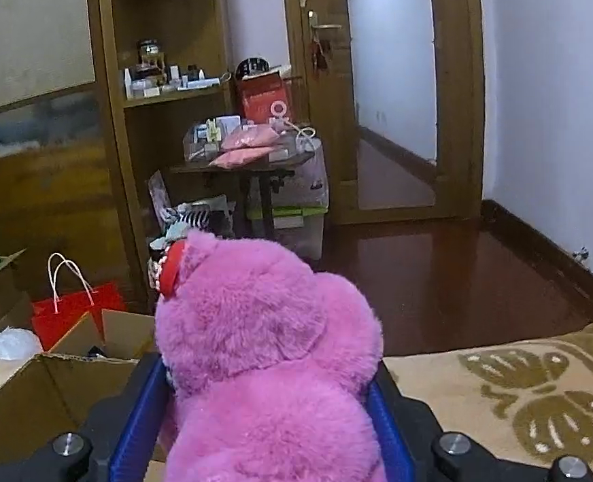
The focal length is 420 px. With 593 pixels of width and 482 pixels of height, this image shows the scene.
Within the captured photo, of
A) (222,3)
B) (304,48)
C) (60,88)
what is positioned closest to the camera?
(60,88)

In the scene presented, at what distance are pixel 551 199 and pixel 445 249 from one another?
52.7 cm

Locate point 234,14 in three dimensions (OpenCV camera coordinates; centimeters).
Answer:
(-24.7, -96.8, 159.2)

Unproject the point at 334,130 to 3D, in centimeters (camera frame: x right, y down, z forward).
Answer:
(17.2, -49.0, 182.5)

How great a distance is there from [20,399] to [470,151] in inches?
80.11

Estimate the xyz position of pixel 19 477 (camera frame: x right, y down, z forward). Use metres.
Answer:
(-0.051, 0.044, 0.056)

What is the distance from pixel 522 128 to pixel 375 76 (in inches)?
27.73

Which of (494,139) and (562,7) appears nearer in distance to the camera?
(562,7)

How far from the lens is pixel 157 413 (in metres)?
0.091

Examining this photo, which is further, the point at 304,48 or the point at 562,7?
the point at 304,48

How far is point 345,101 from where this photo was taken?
1781mm

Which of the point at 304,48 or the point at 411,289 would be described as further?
the point at 304,48

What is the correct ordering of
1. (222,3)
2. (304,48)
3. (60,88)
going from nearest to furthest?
(60,88), (222,3), (304,48)

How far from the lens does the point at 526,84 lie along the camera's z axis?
4.955 feet

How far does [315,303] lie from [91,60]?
4.252 feet

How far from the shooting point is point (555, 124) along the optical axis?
1.360m

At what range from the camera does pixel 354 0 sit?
5.453ft

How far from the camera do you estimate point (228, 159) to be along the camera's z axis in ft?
3.538

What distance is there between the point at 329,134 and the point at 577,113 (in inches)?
41.83

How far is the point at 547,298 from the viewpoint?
1.340 m

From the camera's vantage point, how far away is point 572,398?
12.40 inches

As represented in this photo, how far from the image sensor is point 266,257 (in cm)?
10.6

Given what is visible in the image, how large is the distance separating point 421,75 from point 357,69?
30.7 centimetres
